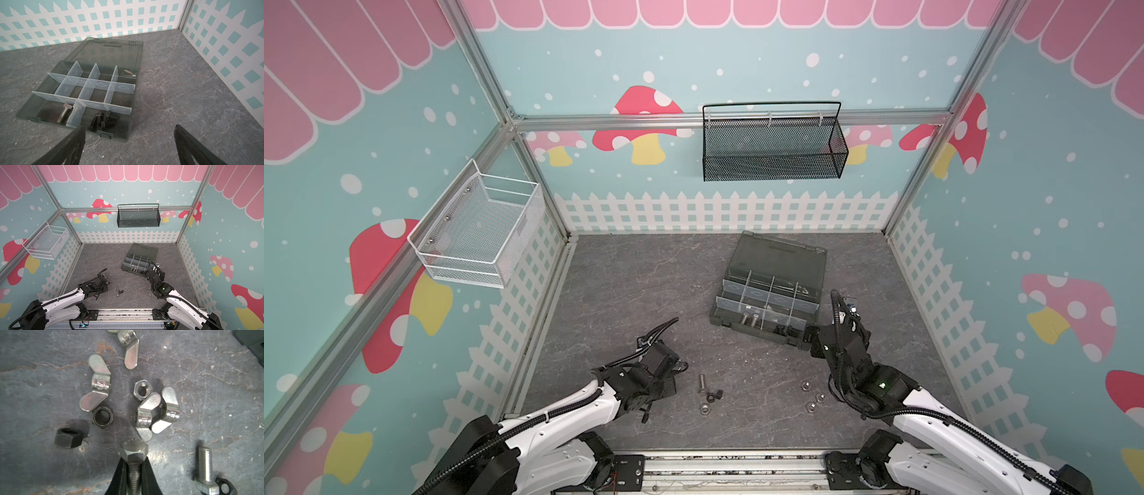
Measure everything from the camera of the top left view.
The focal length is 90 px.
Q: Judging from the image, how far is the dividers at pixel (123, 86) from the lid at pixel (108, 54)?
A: 206 mm
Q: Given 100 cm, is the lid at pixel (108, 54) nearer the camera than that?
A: yes
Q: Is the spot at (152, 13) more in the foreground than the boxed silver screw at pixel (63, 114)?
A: no
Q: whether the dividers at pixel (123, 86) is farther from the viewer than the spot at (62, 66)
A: no
